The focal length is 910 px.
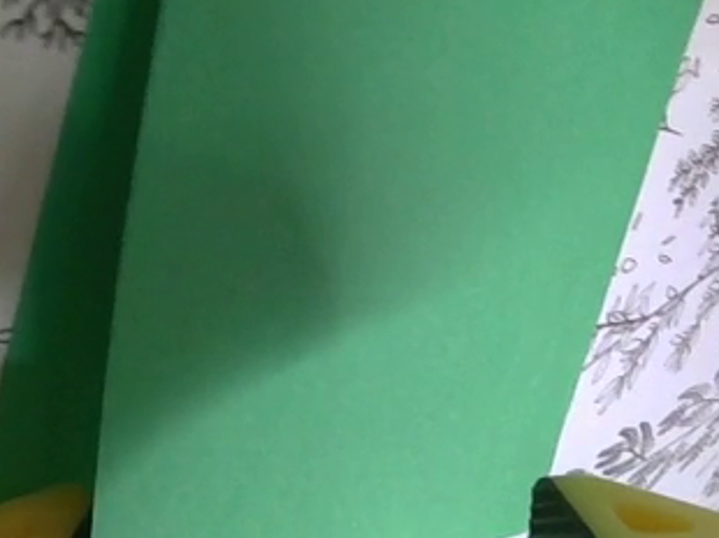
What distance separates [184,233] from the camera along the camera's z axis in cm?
8.8

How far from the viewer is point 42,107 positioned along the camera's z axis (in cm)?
7.1

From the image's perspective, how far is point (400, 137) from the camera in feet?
0.336

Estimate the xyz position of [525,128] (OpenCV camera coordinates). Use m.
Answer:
(0.022, -0.019, 0.119)

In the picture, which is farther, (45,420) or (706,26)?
(706,26)

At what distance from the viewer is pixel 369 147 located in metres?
0.100

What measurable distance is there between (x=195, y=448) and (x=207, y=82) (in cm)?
4.5

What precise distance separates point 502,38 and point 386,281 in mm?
33

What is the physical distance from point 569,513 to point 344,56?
0.048 metres

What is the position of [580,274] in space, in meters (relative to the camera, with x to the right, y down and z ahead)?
(0.036, 0.001, 0.149)

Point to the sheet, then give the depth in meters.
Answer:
[376,142], 0.100 meters

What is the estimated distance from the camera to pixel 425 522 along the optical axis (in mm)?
153

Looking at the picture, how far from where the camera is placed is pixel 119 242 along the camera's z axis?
8.3 centimetres

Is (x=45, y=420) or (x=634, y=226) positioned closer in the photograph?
(x=45, y=420)

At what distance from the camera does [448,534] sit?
161 millimetres

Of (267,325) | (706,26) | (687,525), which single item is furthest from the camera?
(706,26)

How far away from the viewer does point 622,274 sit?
0.540 feet

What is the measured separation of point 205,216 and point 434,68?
0.032 meters
